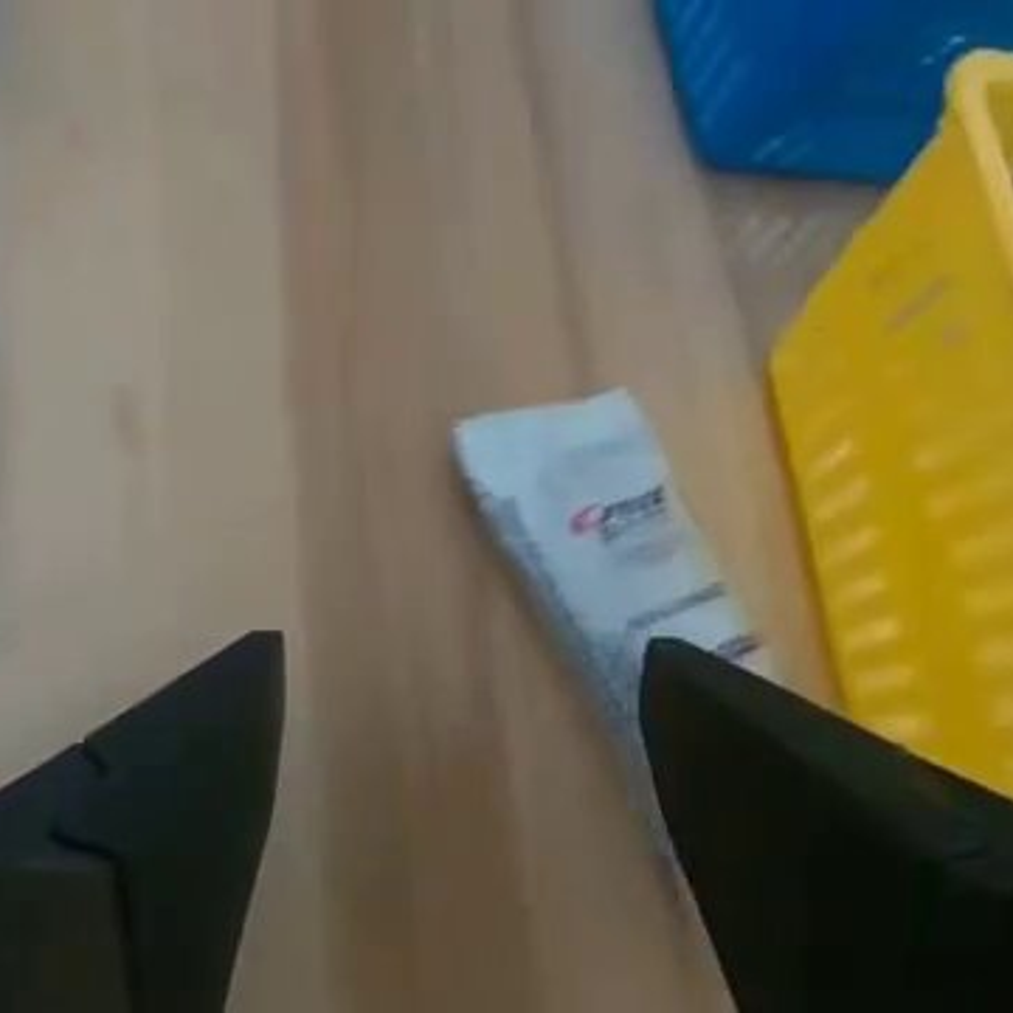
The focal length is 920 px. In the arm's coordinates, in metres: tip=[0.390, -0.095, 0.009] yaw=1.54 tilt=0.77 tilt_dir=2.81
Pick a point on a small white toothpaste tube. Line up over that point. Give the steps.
Small white toothpaste tube: at (566, 474)
Going straight down, the gripper lands at: (423, 699)
Offset right in the image ≈ 0.020 m
Offset up in the image ≈ 0.033 m
Image right, in the arm's axes = (cos(yaw), sin(yaw)) = (cos(1.54), sin(1.54)) = (0.031, 1.000)
Image up, in the arm's axes = (-sin(yaw), cos(yaw)) = (-1.000, 0.031)
Move = offset right × image right + offset up × image up = 0.020 × (0.031, 1.000) + 0.033 × (-1.000, 0.031) = (-0.032, 0.021) m
Goal = tip + move = (0.390, -0.095) + (-0.032, 0.021) = (0.358, -0.074) m
Distance to move = √((-0.032)² + 0.021²) = 0.038 m
Lined up before the move (within 0.02 m)? 0.038 ≥ 0.02, so no
